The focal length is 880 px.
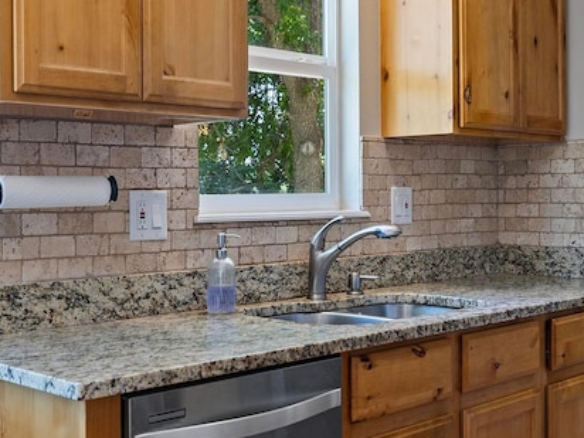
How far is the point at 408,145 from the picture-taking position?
10.1 feet

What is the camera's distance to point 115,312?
7.20ft

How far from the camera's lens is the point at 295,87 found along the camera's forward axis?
284 cm

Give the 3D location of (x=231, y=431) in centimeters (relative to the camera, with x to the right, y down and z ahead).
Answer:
(-11, 40, 166)

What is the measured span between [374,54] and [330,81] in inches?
7.1

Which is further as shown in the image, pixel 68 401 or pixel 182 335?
pixel 182 335

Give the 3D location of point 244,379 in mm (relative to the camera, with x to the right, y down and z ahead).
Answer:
(-91, 308, 1696)

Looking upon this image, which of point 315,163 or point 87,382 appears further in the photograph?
point 315,163

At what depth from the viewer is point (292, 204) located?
2.80 metres

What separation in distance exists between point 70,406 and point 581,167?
2289 mm

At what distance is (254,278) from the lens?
254 centimetres

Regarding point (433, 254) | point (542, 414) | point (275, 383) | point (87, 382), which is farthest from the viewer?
point (433, 254)

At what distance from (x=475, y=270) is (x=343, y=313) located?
37.4 inches

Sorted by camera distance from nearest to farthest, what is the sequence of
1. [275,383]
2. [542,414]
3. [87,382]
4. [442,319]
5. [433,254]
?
[87,382]
[275,383]
[442,319]
[542,414]
[433,254]

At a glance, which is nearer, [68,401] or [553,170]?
[68,401]

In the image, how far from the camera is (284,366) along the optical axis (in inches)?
70.7

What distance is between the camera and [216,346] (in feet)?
5.91

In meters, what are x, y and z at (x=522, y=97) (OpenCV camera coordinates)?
(0.80, -0.42, 3.03)

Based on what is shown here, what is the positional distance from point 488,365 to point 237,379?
924mm

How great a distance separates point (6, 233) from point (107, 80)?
1.48ft

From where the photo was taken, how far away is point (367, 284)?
2869 millimetres

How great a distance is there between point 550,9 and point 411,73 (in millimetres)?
658

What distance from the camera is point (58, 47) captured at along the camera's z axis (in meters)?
1.77
